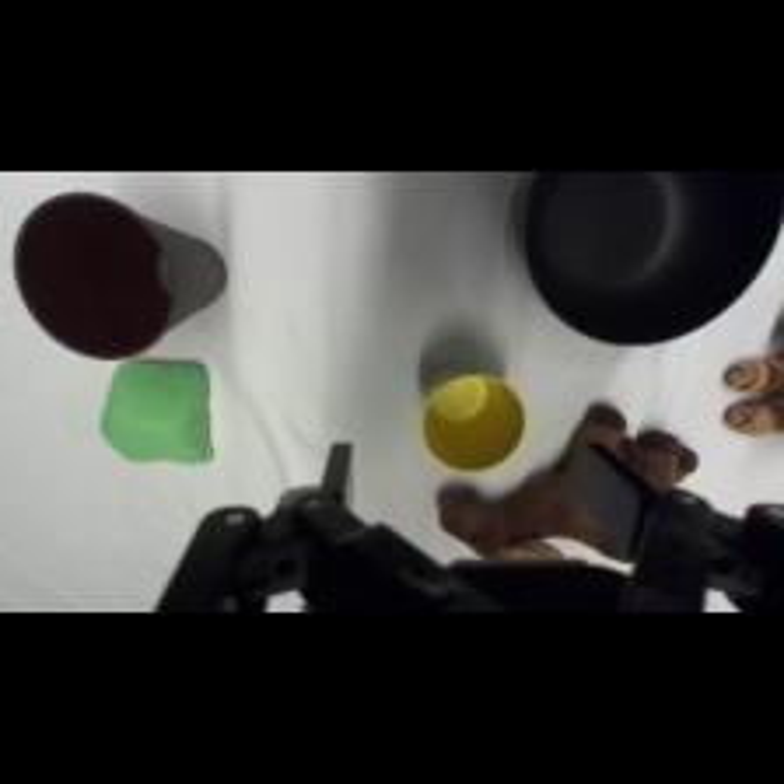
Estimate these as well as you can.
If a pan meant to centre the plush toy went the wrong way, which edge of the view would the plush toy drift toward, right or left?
Right.
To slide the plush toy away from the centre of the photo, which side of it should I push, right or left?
Left.
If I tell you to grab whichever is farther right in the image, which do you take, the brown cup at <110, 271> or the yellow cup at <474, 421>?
The yellow cup.
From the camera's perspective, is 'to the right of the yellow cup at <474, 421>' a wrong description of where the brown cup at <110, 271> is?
Yes.
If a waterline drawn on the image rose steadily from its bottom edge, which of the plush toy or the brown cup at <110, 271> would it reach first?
The plush toy.
